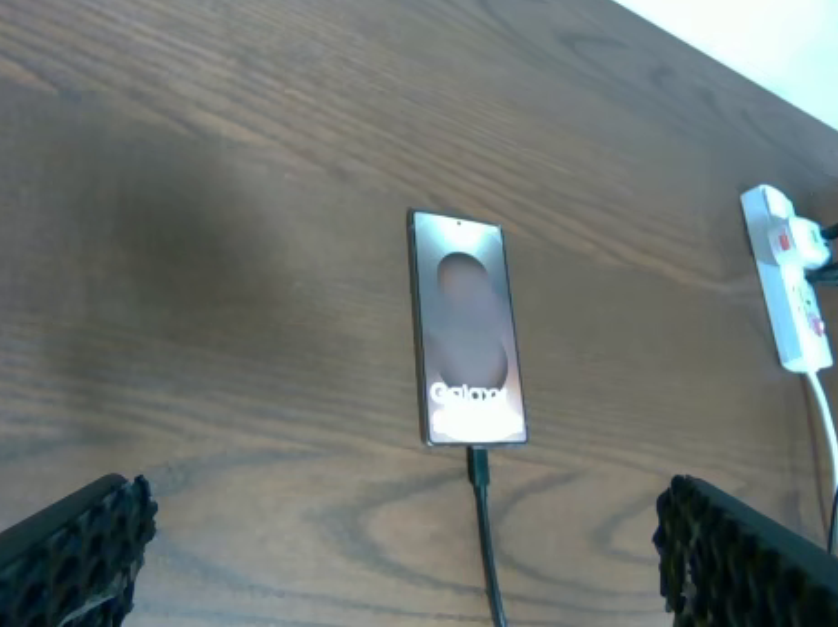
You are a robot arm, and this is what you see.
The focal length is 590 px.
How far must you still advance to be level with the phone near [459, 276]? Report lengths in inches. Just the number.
12.1
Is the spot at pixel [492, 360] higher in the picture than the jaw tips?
yes
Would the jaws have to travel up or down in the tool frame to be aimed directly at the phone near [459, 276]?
down
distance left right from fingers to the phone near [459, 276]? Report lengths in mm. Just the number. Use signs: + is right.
38
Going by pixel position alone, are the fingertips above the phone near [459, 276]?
no
